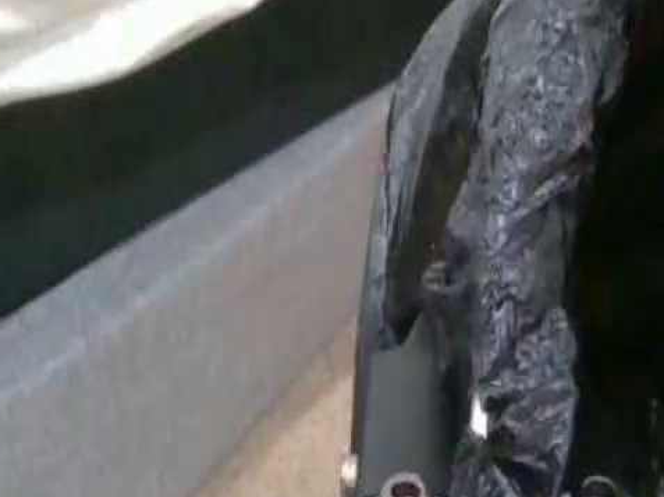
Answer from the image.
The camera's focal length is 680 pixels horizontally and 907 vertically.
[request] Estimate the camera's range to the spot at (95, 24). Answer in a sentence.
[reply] Looking through the camera, the spot at (95, 24) is about 37.0 cm away.
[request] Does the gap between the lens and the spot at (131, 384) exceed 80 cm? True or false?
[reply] false
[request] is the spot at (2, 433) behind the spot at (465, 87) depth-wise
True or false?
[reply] true
